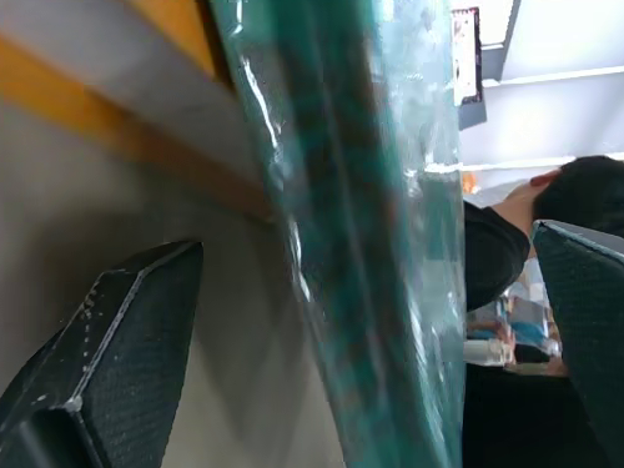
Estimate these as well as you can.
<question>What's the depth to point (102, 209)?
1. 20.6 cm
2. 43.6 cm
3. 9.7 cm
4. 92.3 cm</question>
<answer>3</answer>
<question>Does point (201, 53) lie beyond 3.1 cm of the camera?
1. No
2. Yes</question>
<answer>2</answer>
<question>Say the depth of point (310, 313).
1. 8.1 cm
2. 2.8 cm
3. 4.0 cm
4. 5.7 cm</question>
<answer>1</answer>
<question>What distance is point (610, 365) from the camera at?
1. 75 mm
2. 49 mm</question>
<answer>1</answer>
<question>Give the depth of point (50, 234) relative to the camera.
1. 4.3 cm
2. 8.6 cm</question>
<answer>2</answer>
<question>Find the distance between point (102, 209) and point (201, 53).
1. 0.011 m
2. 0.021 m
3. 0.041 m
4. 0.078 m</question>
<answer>3</answer>
